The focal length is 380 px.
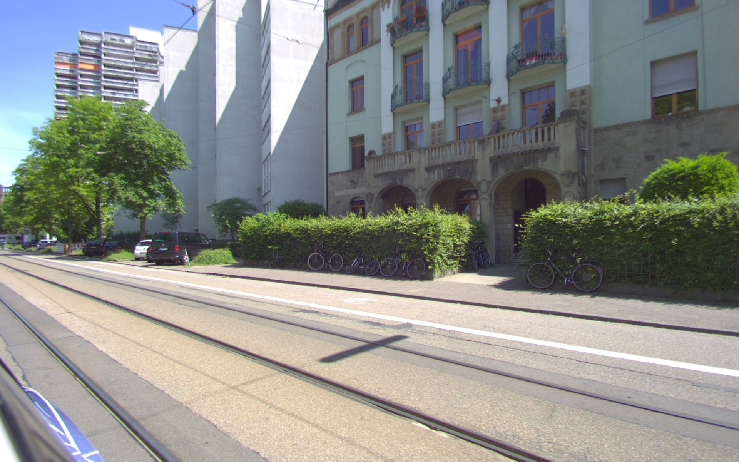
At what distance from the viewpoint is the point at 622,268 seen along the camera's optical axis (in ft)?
29.8

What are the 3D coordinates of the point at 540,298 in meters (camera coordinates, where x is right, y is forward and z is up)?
(3.94, 8.54, -1.49)

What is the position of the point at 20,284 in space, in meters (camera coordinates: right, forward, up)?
(-11.72, 13.10, -1.80)

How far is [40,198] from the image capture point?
45.2 meters

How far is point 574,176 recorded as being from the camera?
1315cm

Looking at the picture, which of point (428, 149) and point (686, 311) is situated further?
point (428, 149)

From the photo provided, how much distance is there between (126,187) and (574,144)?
2885 centimetres

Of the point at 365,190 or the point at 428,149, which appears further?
the point at 365,190

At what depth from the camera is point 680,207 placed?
8176mm

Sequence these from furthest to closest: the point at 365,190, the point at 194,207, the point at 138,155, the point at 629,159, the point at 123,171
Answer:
the point at 194,207 > the point at 123,171 > the point at 138,155 > the point at 365,190 > the point at 629,159

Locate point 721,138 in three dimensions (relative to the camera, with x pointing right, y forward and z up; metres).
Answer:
(11.34, 12.17, 2.82)

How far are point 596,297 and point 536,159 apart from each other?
687 centimetres

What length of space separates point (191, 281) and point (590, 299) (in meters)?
12.5

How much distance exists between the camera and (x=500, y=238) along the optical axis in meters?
16.4

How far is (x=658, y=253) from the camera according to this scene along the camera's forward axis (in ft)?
28.5

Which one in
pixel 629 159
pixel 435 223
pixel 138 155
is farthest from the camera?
pixel 138 155

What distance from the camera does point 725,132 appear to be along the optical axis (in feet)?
39.8

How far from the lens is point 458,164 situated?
52.6 feet

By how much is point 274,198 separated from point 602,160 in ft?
71.2

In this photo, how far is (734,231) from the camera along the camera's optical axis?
766 centimetres

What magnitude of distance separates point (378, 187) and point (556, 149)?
829 centimetres

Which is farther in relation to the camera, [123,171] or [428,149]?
[123,171]

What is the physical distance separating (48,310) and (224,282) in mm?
5695
